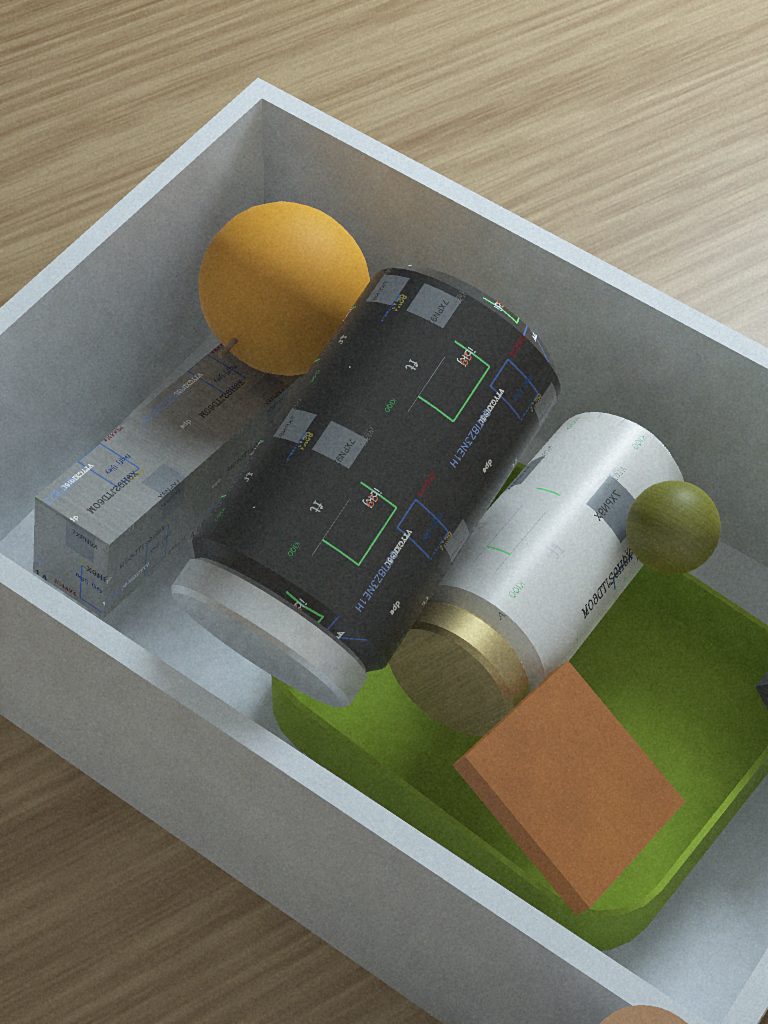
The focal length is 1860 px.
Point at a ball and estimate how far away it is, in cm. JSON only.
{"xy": [673, 527], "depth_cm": 68.7}
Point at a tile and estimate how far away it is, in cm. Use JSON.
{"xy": [570, 787], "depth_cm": 65.3}
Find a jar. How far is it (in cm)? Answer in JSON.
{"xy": [369, 482], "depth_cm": 63.2}
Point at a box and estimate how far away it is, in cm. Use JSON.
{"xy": [153, 480], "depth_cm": 72.4}
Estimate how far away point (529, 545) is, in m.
0.691
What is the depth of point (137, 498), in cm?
71.7
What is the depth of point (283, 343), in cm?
73.3
